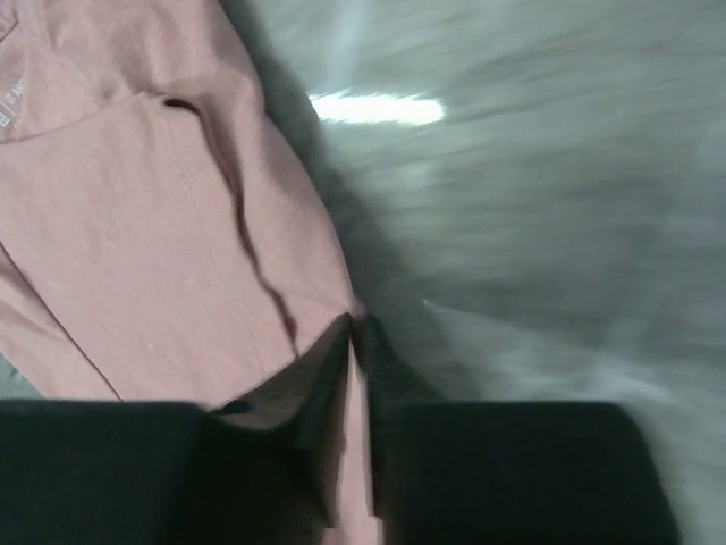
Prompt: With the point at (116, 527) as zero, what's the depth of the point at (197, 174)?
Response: Along the optical axis, the point at (197, 174) is offset behind the point at (116, 527) by 14 cm.

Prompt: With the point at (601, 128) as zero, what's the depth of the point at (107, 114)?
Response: Along the optical axis, the point at (107, 114) is offset behind the point at (601, 128) by 6 cm.

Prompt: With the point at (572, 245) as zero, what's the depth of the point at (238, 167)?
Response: Along the optical axis, the point at (238, 167) is offset behind the point at (572, 245) by 3 cm.

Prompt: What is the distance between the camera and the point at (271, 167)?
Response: The range from the camera to the point at (271, 167) is 16 cm.

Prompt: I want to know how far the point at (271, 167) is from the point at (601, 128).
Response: Measured in 3D, the distance from the point at (271, 167) to the point at (601, 128) is 11 cm.

